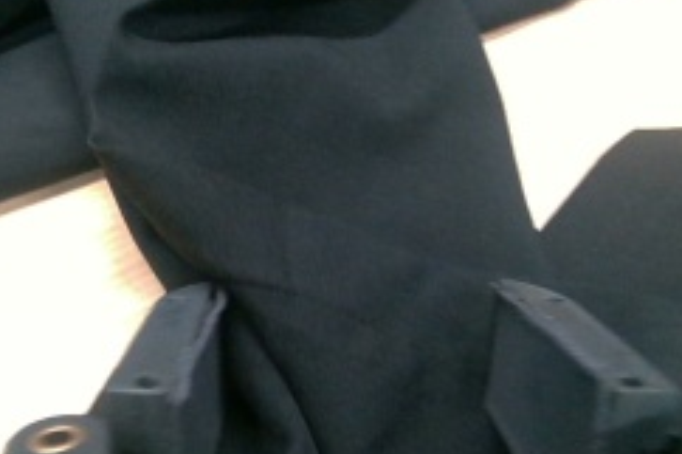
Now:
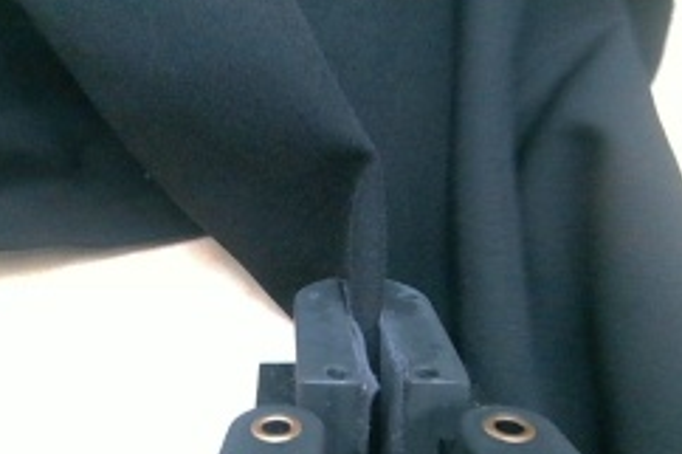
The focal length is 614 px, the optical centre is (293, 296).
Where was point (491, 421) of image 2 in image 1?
on the gripper
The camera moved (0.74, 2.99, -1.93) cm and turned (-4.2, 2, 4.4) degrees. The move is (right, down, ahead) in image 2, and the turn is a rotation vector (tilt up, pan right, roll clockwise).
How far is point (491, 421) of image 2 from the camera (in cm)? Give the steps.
Same point in image 1: it moves with the camera, so can't triangulate
Estimated depth: about 7.4 cm
